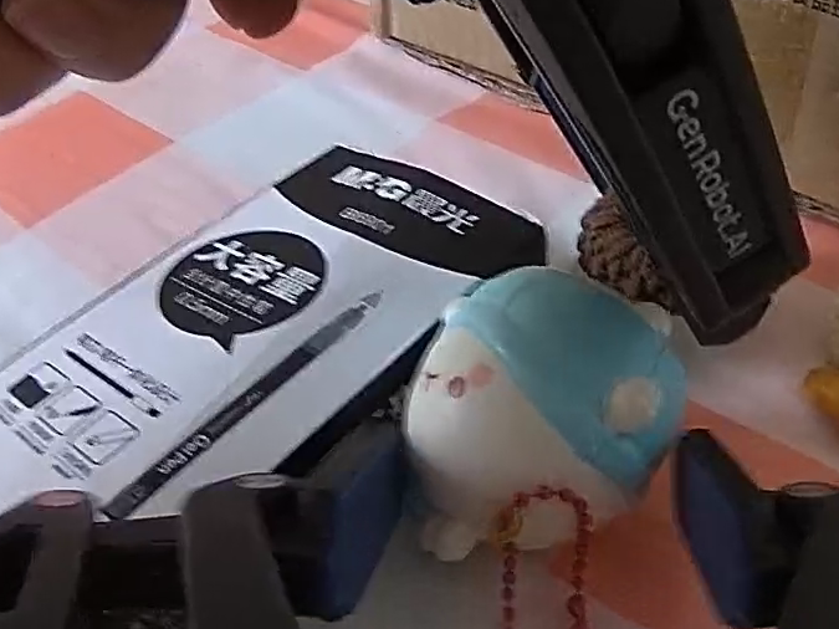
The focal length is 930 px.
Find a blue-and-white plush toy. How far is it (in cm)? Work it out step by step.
Location: (546, 384)
Endpoints: (405, 435), (681, 366)
Size in pixels = sqrt((681 - 405)**2 + (435 - 366)**2) = 284 px
Real size ~ 4.2 cm
Depth = focal length * real size / size in pixels = 930 * 4.2 / 284 = 13.8 cm
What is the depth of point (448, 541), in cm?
14.3
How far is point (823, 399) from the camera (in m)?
0.20
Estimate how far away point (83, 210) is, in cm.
23.6
